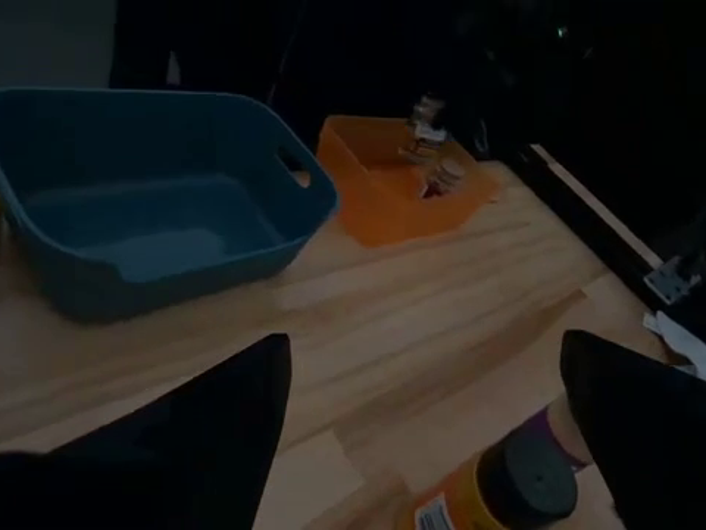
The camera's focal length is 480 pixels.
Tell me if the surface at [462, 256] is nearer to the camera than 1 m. yes
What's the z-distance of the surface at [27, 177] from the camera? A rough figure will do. roughly 0.34 m
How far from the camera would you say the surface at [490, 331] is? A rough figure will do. roughly 0.47 m
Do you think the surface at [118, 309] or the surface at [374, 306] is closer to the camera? the surface at [118, 309]
